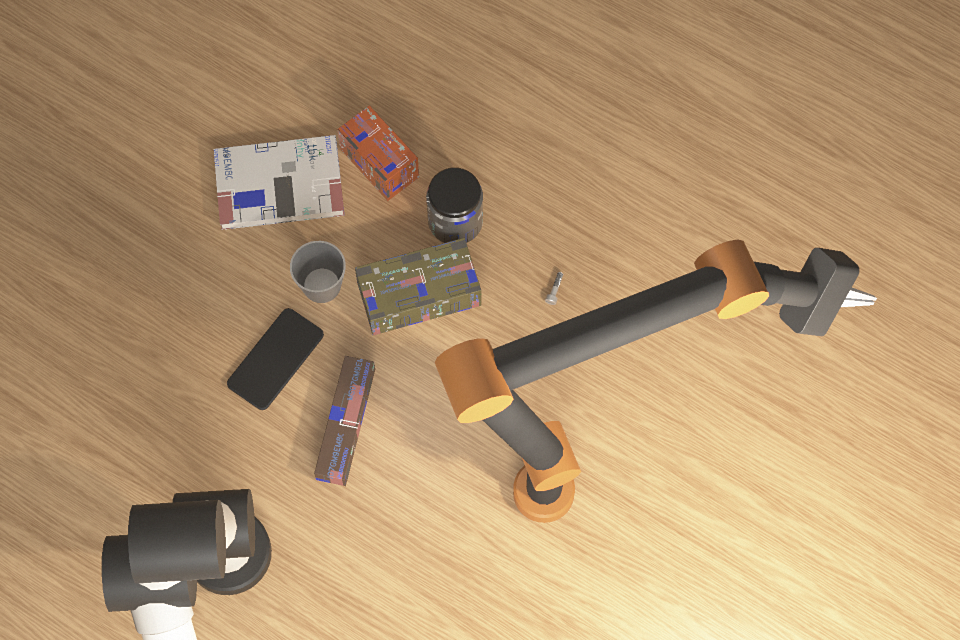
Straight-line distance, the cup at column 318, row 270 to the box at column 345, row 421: 1 foot.
